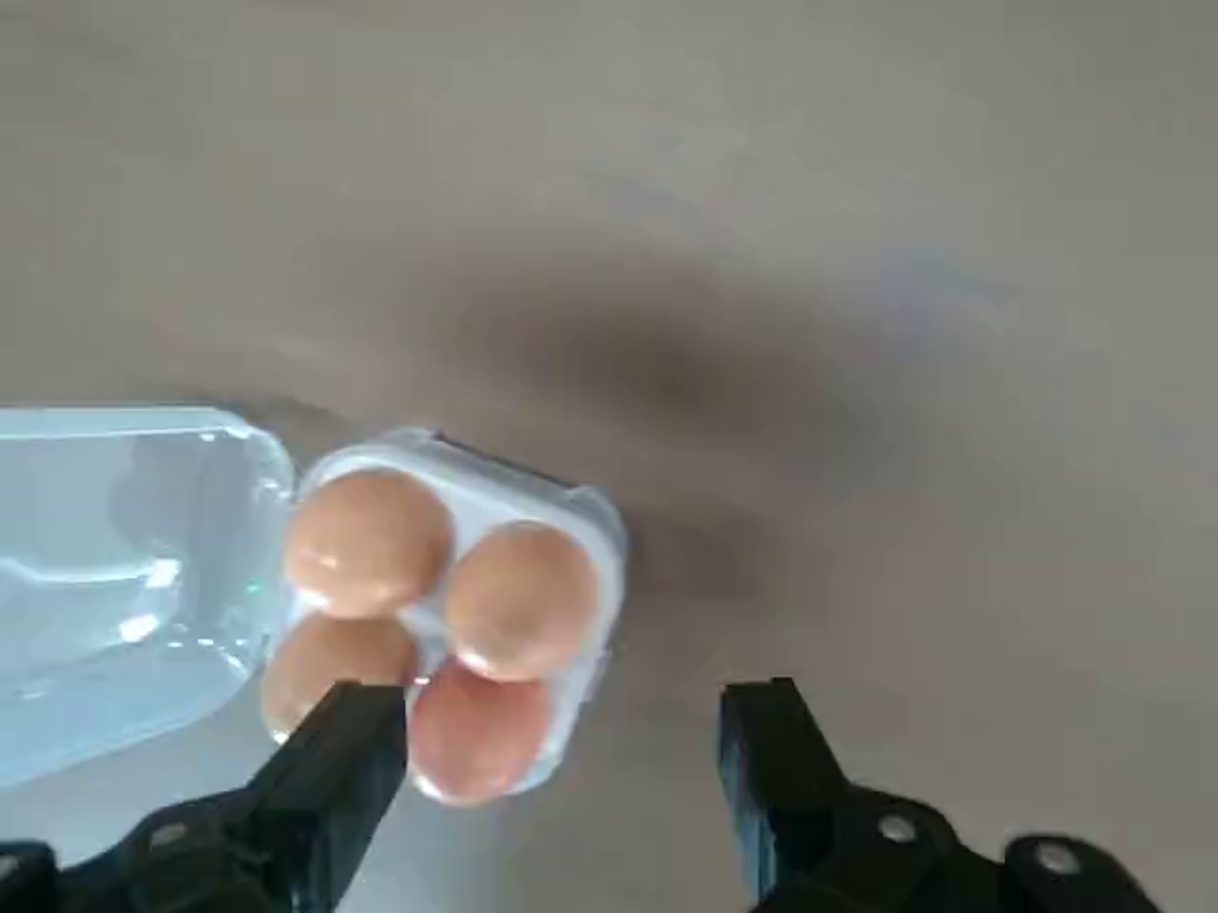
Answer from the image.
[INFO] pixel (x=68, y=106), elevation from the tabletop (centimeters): 0.0
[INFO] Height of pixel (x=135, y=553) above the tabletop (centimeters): 4.7
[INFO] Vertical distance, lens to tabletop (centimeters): 23.2
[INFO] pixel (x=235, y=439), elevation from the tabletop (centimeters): 4.2
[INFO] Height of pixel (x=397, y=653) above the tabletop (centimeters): 3.8
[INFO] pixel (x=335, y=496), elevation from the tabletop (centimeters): 5.2
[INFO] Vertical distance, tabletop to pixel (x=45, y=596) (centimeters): 6.6
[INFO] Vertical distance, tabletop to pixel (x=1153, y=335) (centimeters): 0.0
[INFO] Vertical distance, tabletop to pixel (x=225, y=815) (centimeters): 16.3
